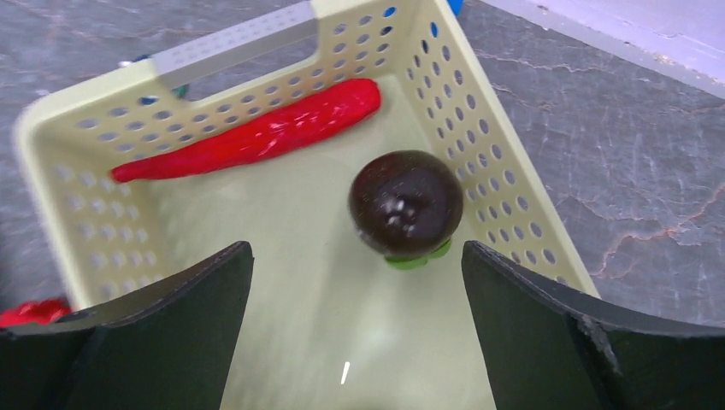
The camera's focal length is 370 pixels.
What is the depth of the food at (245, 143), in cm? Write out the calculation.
True span ~ 14.5 cm
Opposite edges: (153, 179), (380, 93)
Apparent span = sqrt((380 - 153)**2 + (179 - 93)**2) = 243 px
Distance = focal length * true span / apparent span = 370 * 14.5 / 243 = 22.1 cm
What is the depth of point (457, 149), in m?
0.228
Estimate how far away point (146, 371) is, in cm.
7.5
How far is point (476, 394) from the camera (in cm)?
23.9
